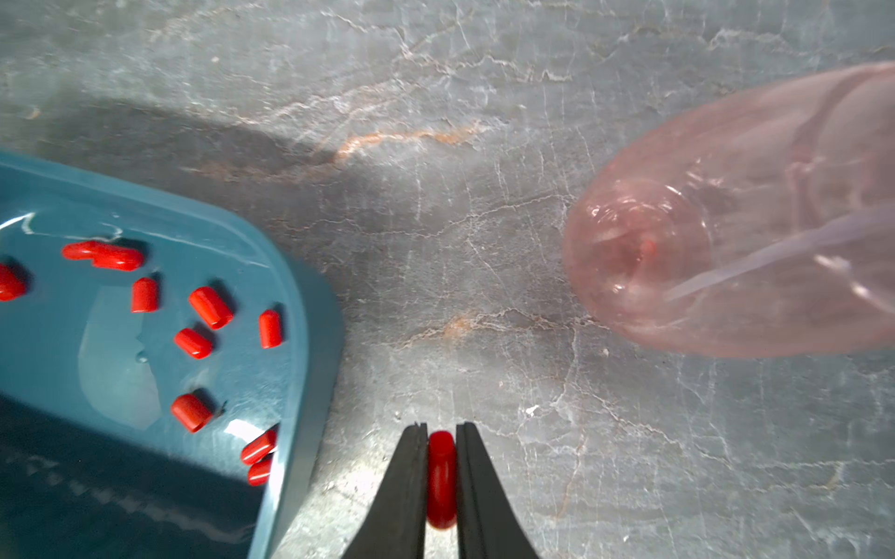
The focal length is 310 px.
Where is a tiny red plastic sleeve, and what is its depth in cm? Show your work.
Pixel: (206, 301)
Endpoints: (196, 289), (225, 325)
Apparent size = √((225 − 196)² + (325 − 289)²) = 46 px
Actual size ≈ 2.3 cm
Distance from the camera = focal length × actual size ÷ apparent size = 310 × 2.3 ÷ 46 = 15.5 cm
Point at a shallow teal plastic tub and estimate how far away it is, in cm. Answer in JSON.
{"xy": [116, 486], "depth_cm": 16.9}
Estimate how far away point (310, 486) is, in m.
0.166
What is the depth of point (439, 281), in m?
0.171
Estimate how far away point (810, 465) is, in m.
0.154
